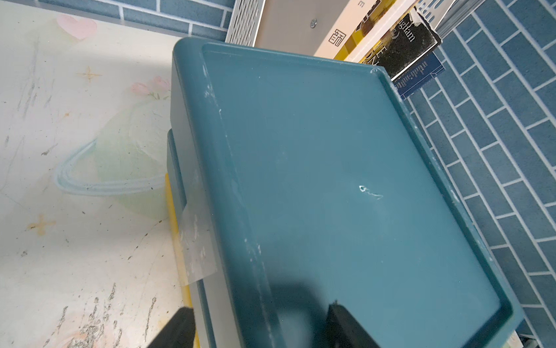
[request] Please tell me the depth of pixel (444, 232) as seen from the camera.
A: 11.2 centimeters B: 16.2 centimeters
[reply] B
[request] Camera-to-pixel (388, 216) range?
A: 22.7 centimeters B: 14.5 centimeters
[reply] B
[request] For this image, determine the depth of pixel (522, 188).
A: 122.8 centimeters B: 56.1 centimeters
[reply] B
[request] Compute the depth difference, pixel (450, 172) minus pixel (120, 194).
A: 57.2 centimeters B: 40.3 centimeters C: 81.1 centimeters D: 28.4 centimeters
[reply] B
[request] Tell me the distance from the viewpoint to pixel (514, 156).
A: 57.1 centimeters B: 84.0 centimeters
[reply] A
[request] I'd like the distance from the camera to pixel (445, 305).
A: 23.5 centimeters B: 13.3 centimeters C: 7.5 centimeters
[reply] B
